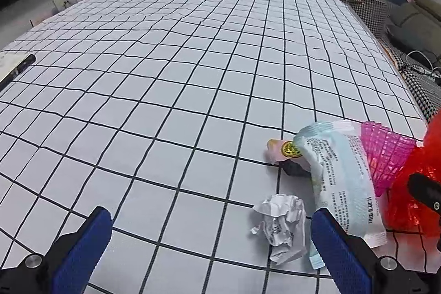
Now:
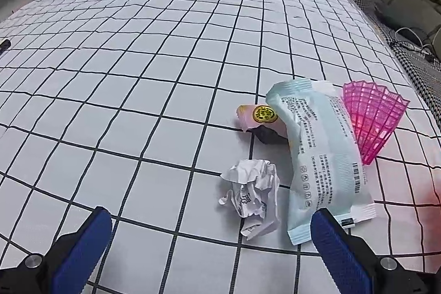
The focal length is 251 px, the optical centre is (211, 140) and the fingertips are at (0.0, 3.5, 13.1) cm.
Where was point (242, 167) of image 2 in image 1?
[274, 202]
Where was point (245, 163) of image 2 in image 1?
[276, 198]
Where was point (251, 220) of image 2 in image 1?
[280, 248]
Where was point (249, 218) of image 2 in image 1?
[279, 246]
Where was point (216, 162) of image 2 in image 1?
[248, 194]
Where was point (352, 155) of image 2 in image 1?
[367, 191]
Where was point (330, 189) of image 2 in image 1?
[347, 221]
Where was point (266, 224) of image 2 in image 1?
[293, 251]
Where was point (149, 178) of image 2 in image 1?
[186, 208]
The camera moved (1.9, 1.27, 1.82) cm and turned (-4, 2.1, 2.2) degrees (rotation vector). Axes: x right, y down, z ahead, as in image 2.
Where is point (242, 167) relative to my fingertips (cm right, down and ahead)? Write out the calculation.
Match in image 1: (274, 202)
Lens distortion: too large to triangulate
Depth ≈ 14.4 cm
Right of the camera = (x − centre x) × depth ÷ focal length = (242 − 211) × 14.4 ÷ 251 = 1.8 cm
Down from the camera = (y − centre y) × depth ÷ focal length = (167 − 140) × 14.4 ÷ 251 = 1.5 cm
Offset = (right, down, depth) − fingertips = (1.8, 1.5, 14.4) − (0.0, 3.5, 13.1) = (1.8, -2.0, 1.3) cm
Between the fingers? no
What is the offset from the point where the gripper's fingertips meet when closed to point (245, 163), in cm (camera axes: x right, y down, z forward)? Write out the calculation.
Match in image 1: (276, 198)
Lens distortion: too large to triangulate
Depth ≈ 14.5 cm
Right of the camera = (x − centre x) × depth ÷ focal length = (245 − 211) × 14.5 ÷ 251 = 2.0 cm
Down from the camera = (y − centre y) × depth ÷ focal length = (163 − 140) × 14.5 ÷ 251 = 1.3 cm
Offset = (right, down, depth) − fingertips = (2.0, 1.3, 14.5) − (0.0, 3.5, 13.1) = (2.0, -2.2, 1.4) cm
Between the fingers? no
